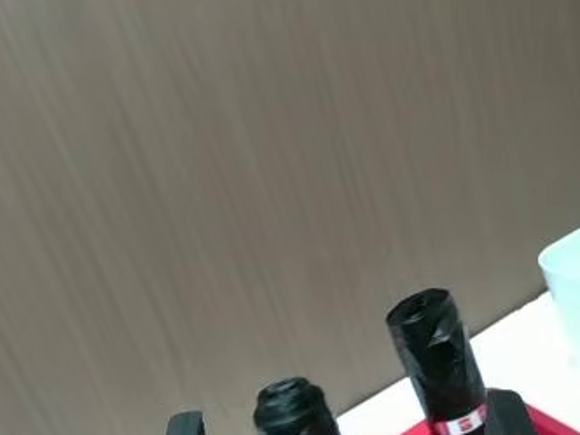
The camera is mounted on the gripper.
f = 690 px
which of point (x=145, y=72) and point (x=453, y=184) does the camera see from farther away Point (x=453, y=184).
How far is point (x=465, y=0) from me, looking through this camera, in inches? 23.6 in.
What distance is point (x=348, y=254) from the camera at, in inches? 23.5 in.
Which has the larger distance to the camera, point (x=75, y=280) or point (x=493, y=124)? Point (x=493, y=124).
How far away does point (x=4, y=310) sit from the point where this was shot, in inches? 19.2 in.
